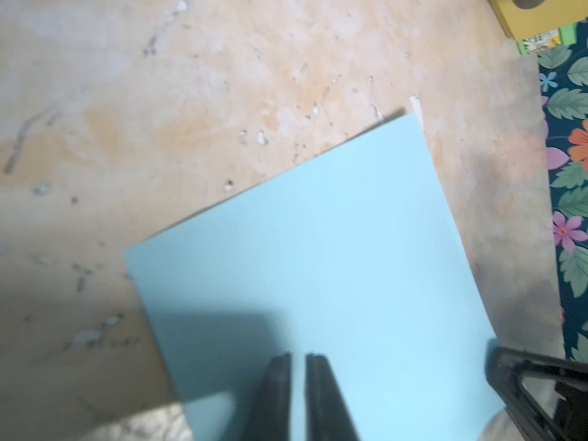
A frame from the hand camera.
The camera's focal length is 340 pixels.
(1) How far apart are the fingertips and the thin sky-blue square paper sheet at [323, 264]?
Options: 5 cm | 3 cm
Solution: 3 cm
